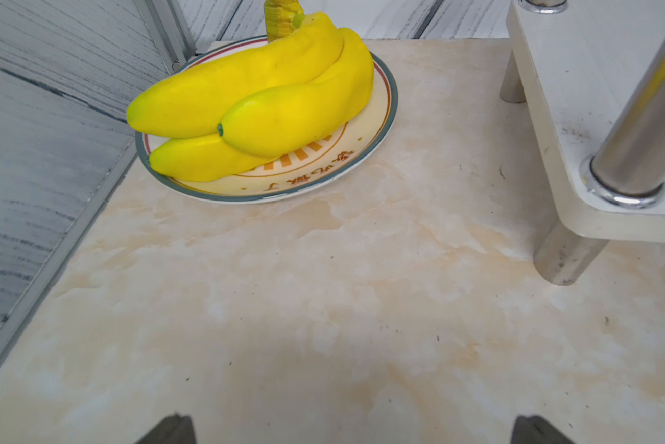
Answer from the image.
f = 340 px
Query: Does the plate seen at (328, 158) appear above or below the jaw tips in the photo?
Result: The plate seen at (328, 158) appears above the jaw tips in the photo.
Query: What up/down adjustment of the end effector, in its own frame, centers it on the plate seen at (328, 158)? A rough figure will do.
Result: Move the gripper 2 centimeters up.
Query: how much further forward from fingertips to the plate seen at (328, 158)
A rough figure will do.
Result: 17 centimeters ahead.
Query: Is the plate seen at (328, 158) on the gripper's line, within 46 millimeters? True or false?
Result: true
